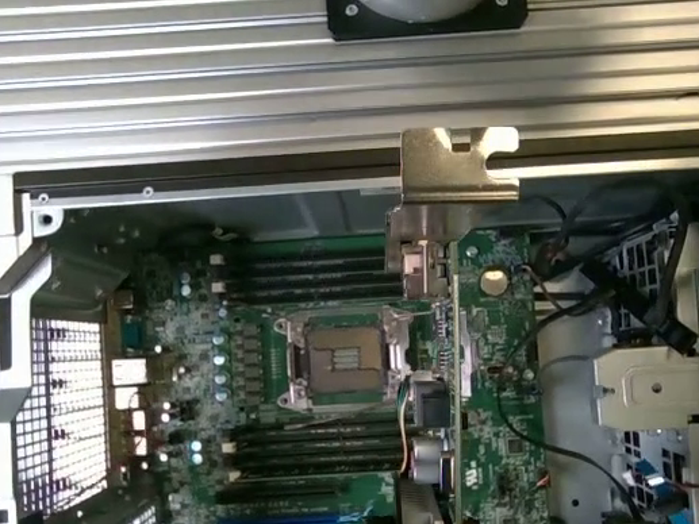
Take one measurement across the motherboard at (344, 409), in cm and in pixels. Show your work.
True size ≈ 28.8 cm
Endpoints: (148, 432), (535, 387)
Size in pixels = sqrt((535 - 148)^2 + (432 - 387)^2) = 390 px
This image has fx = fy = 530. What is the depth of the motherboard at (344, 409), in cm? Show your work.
Depth = focal length * true size / size in pixels = 530 * 28.8 / 390 = 39.1 cm
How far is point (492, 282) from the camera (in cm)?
39.2
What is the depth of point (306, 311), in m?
0.40
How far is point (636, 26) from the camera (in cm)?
42.4
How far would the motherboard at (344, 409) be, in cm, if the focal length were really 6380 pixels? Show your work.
Depth = focal length * true size / size in pixels = 6380 * 28.8 / 390 = 471.1 cm
